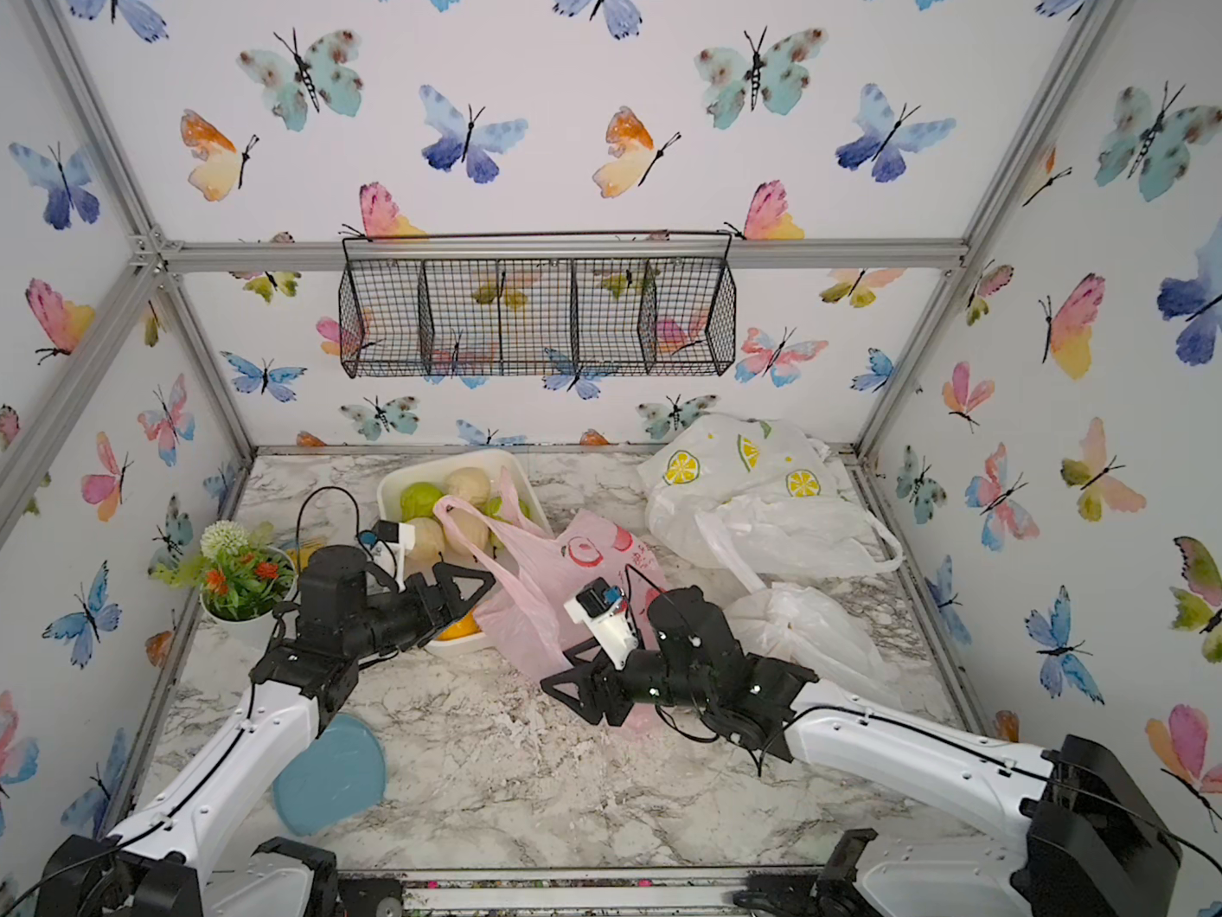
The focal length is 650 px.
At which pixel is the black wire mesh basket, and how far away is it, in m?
(667, 303), 0.995 m
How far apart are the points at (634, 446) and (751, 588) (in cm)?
46.1
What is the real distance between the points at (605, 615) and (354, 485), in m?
0.662
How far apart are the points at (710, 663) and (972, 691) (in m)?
0.637
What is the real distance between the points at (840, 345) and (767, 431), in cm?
18.1
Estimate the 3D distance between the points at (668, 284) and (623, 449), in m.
0.356
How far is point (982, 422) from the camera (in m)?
0.965
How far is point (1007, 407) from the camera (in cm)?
97.3
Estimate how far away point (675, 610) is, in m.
0.628
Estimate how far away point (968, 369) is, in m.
0.994
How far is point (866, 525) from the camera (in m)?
1.110
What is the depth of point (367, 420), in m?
1.230
